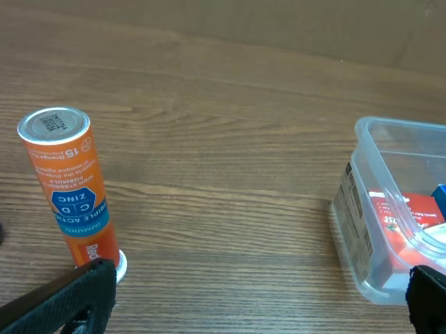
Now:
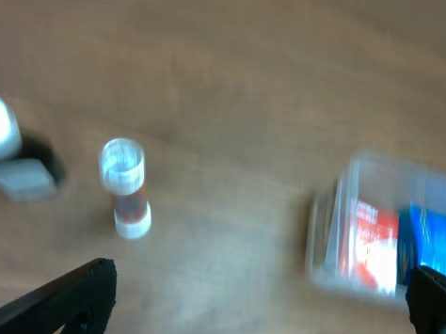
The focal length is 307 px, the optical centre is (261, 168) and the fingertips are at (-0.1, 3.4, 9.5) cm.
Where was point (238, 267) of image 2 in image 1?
[260, 304]
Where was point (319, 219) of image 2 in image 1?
[344, 222]
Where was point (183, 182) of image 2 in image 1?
[164, 217]
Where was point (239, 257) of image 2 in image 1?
[257, 290]
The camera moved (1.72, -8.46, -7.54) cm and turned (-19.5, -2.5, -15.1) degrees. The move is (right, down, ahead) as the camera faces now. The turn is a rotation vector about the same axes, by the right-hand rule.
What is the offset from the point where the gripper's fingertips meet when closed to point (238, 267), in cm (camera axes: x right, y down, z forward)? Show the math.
Same point in image 1: (260, 304)
Lens distortion: small
Corrected for the turn = (260, 304) rotated by (19.5, 2.5, 15.1) degrees = (254, 190)
Parallax in y = 190 - 267 = -77 px
Pixels from centre = 190 - 168 = 22 px
Depth = (focal length * move down - pixels from centre * move ahead) / parallax = (307 * (-8.46) - 22 * (-7.54)) / (-77) = (-2597.22 - (-165.88)) / (-77) = -2431.34 / (-77) = 31.6 cm
Right of the camera = (x - centre x) * depth / focal length = (238 - 261) * 31.6 / 307 = -2.4 cm
Down from the camera = (y - centre y) * depth / focal length = (267 - 168) * 31.6 / 307 = 10.2 cm
From the fingertips = (right, down, depth) - fingertips = (-2.4, 10.2, 31.6) - (-0.1, 3.4, 9.5) = (-2.3, 6.8, 22.1) cm
Between the fingers? no
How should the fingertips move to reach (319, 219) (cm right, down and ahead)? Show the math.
Same point in image 1: (344, 222)
Lens distortion: small
Corrected for the turn = (344, 222) rotated by (19.5, 2.5, 15.1) degrees = (354, 139)
Parallax in y = 139 - 219 = -80 px
Pixels from centre = 139 - 168 = -29 px
Depth = (focal length * move down - pixels from centre * move ahead) / parallax = (307 * (-8.46) - (-29) * (-7.54)) / (-80) = (-2597.22 - 218.66) / (-80) = -2815.88 / (-80) = 35.2 cm
Right of the camera = (x - centre x) * depth / focal length = (319 - 261) * 35.2 / 307 = 6.7 cm
Down from the camera = (y - centre y) * depth / focal length = (219 - 168) * 35.2 / 307 = 5.8 cm
From the fingertips = (right, down, depth) - fingertips = (6.7, 5.8, 35.2) - (-0.1, 3.4, 9.5) = (6.8, 2.4, 25.7) cm
Between the fingers? no
